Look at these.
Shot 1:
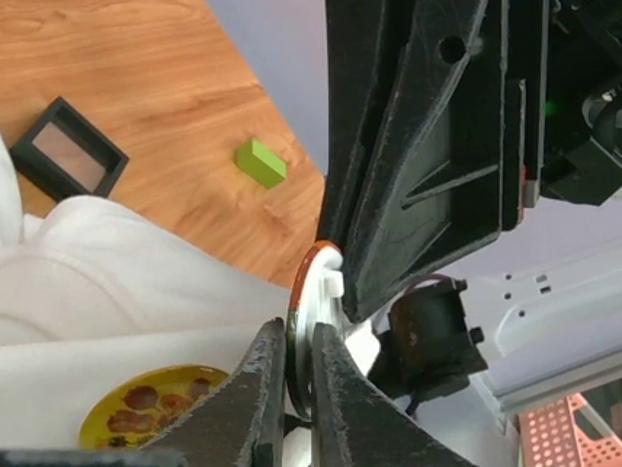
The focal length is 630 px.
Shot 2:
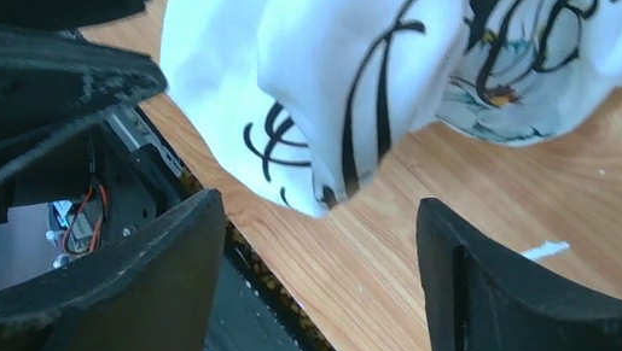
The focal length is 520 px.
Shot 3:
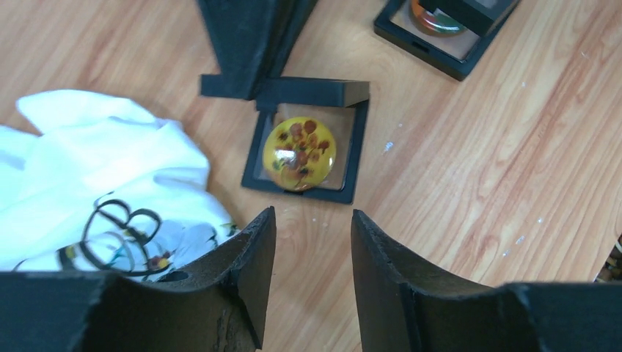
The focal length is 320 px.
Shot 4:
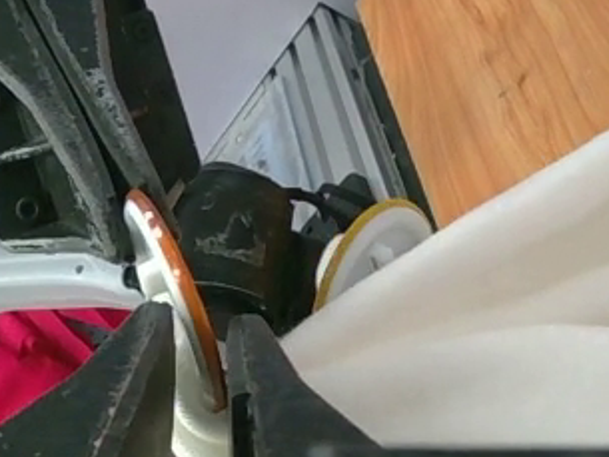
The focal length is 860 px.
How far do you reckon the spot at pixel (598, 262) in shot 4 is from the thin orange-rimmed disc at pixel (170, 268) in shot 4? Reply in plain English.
Going straight from the spot at pixel (598, 262) in shot 4 to the thin orange-rimmed disc at pixel (170, 268) in shot 4 covers 15.5 centimeters.

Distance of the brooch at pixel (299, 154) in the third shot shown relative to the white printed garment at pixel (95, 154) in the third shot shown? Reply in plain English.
The Euclidean distance from the white printed garment at pixel (95, 154) in the third shot shown to the brooch at pixel (299, 154) in the third shot shown measures 12.9 centimeters.

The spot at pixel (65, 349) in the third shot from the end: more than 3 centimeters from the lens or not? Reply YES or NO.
YES

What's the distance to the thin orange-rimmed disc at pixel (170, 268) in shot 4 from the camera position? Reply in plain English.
The z-distance from the camera to the thin orange-rimmed disc at pixel (170, 268) in shot 4 is 15.9 centimeters.

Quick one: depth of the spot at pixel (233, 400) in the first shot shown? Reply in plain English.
The spot at pixel (233, 400) in the first shot shown is at a depth of 9.4 centimeters.

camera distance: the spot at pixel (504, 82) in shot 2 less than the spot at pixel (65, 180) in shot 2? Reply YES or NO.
YES

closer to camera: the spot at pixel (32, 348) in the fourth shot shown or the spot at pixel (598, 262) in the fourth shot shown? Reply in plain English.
Measured from the camera, the closer of the spot at pixel (32, 348) in the fourth shot shown and the spot at pixel (598, 262) in the fourth shot shown is the spot at pixel (598, 262) in the fourth shot shown.

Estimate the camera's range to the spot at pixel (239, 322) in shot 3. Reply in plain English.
From the lens, the spot at pixel (239, 322) in shot 3 is about 7.7 centimeters away.

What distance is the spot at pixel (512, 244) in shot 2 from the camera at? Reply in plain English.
Measured from the camera, the spot at pixel (512, 244) in shot 2 is 20.4 centimeters away.

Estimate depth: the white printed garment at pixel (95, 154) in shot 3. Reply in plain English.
The distance between the lens and the white printed garment at pixel (95, 154) in shot 3 is 19.5 centimeters.

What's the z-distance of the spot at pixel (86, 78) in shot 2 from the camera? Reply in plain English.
The spot at pixel (86, 78) in shot 2 lies at roughly 13.4 centimeters from the camera.

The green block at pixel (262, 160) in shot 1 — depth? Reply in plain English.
Looking through the camera, the green block at pixel (262, 160) in shot 1 is about 65.1 centimeters away.

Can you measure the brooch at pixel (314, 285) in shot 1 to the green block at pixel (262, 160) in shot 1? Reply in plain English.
The direct distance between the brooch at pixel (314, 285) in shot 1 and the green block at pixel (262, 160) in shot 1 works out to 51.0 centimeters.

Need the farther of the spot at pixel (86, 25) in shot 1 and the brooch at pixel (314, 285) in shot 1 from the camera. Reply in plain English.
Of the spot at pixel (86, 25) in shot 1 and the brooch at pixel (314, 285) in shot 1, the one sitting further away is the spot at pixel (86, 25) in shot 1.

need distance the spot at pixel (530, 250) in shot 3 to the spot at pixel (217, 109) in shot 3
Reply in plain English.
Measured in 3D, the distance from the spot at pixel (530, 250) in shot 3 to the spot at pixel (217, 109) in shot 3 is 21.8 centimeters.

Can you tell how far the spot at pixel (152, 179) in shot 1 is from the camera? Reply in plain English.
The picture puts the spot at pixel (152, 179) in shot 1 at a depth of 53.4 centimeters.

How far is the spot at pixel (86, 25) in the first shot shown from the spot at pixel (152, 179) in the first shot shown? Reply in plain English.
The spot at pixel (86, 25) in the first shot shown and the spot at pixel (152, 179) in the first shot shown are 15.7 centimeters apart.

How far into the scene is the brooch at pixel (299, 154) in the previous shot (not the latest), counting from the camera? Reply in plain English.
The z-distance from the camera to the brooch at pixel (299, 154) in the previous shot (not the latest) is 17.9 centimeters.

